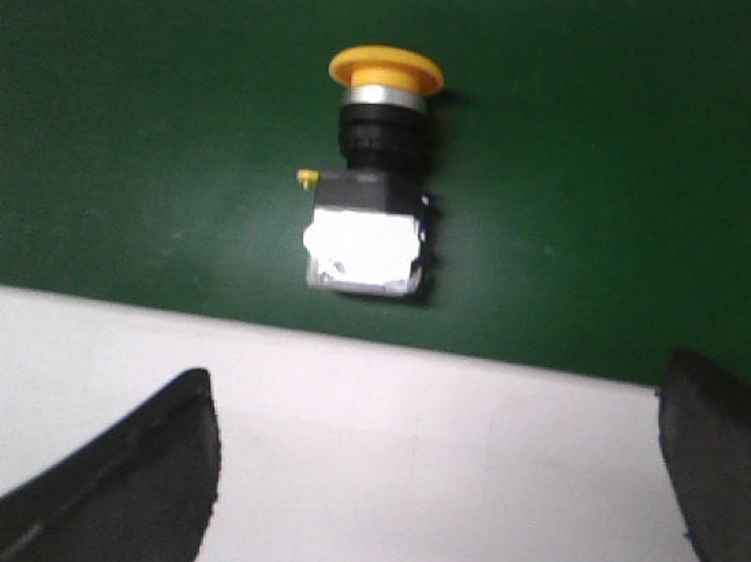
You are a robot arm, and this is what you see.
Prompt: Still short of the button at (372, 176) after the jaws advance 7.9 cm straight ahead?
Response: Yes.

Prompt: Hey, is the hand aimed at the button at (372, 176) to within about 4 cm?
Response: Yes.

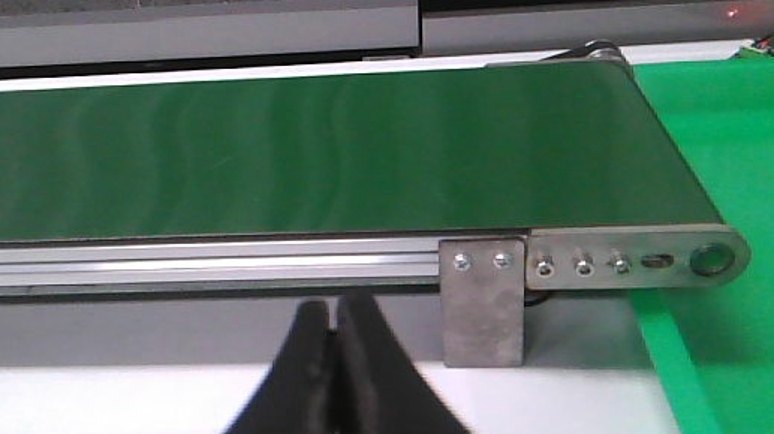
Prompt: Still short of the metal bracket after the jaws advance 20 cm straight ahead?
Response: No.

